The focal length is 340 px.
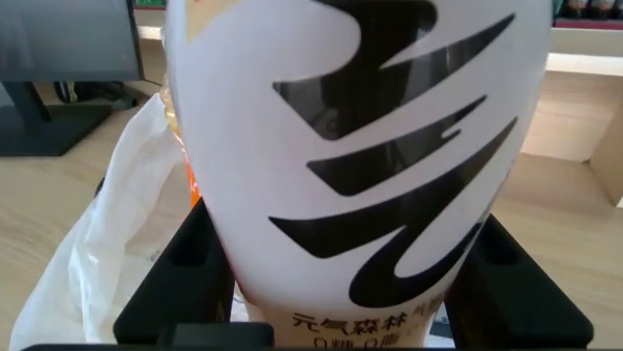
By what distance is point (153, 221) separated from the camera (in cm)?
37.6

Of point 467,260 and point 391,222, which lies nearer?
point 391,222

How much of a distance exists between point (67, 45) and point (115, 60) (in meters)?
0.073

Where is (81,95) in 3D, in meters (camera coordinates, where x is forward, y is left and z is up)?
(0.685, 0.472, 0.164)

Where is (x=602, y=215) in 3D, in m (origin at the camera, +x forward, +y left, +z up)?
(0.381, -0.329, -0.046)

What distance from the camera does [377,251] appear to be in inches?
2.52

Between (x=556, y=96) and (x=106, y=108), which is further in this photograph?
(x=106, y=108)

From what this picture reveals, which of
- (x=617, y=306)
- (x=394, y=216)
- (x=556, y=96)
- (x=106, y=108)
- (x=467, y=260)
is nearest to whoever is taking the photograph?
(x=394, y=216)

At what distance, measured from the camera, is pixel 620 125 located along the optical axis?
16.19 inches

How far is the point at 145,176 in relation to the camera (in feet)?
1.254

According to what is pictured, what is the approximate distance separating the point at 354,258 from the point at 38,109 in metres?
0.722

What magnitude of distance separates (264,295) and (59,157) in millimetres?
598

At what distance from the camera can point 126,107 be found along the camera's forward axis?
0.653 metres

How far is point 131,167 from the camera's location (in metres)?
0.361

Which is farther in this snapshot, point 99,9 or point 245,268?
point 99,9

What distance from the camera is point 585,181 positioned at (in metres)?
0.431

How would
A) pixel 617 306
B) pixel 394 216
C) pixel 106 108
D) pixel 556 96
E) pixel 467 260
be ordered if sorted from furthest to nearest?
1. pixel 106 108
2. pixel 556 96
3. pixel 617 306
4. pixel 467 260
5. pixel 394 216

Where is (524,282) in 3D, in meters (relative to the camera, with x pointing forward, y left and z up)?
(0.073, -0.046, -0.023)

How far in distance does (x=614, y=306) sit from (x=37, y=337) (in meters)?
0.470

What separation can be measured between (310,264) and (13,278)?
43.2cm

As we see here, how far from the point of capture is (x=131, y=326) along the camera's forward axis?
6.3cm

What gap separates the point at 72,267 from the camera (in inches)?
10.77

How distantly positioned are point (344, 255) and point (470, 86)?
1.42 inches
